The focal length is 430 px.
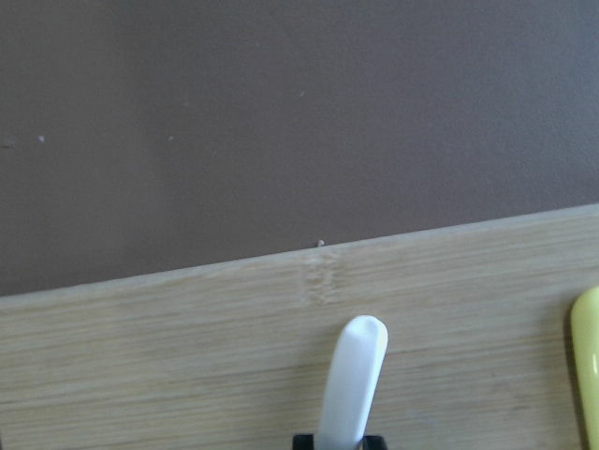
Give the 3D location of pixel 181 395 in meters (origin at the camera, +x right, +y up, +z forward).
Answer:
(-0.047, -0.067, 0.170)

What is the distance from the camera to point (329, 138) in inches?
6.80

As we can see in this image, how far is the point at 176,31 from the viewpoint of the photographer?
0.173 m

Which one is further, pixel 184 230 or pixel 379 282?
pixel 184 230

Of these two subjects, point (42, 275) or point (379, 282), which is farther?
point (42, 275)

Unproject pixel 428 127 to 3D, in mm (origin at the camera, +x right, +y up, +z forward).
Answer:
(50, 37, 169)

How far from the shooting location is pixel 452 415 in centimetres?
16.3

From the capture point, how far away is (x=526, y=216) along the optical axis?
0.520 ft

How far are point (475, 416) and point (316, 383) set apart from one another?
6.1cm

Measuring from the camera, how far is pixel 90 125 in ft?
0.590

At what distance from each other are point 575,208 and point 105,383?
7.52 inches

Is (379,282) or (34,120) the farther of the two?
(34,120)

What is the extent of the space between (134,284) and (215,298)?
0.033 m

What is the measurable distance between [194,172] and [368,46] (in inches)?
3.37

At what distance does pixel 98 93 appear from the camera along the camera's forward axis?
0.178m

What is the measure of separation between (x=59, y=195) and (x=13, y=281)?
4.4 centimetres

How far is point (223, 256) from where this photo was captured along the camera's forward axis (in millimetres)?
180

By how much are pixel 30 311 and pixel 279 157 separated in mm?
117

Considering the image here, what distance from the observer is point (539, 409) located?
0.524ft

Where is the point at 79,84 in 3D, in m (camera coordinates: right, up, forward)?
(-0.091, 0.057, 0.178)

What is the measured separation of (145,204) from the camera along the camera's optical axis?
0.181 metres
